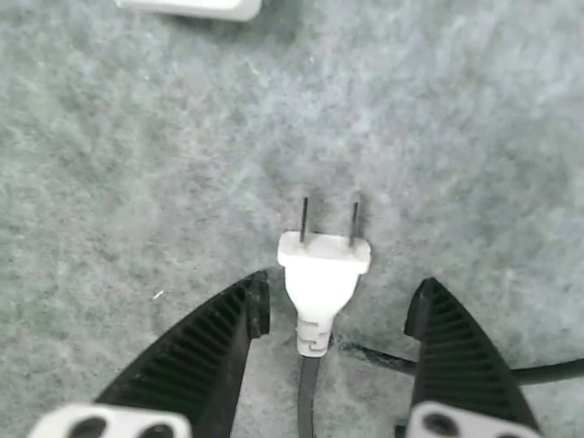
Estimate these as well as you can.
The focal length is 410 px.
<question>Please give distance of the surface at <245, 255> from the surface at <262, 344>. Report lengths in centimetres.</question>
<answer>3.4 cm</answer>
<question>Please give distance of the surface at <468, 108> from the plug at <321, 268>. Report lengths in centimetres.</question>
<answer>5.5 cm</answer>
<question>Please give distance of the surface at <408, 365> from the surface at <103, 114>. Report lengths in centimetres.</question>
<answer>11.6 cm</answer>
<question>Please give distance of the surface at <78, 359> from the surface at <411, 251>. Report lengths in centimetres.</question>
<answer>11.9 cm</answer>
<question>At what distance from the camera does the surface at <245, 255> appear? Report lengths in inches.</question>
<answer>4.8 in</answer>
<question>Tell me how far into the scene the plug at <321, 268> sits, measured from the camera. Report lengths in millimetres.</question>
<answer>112 mm</answer>
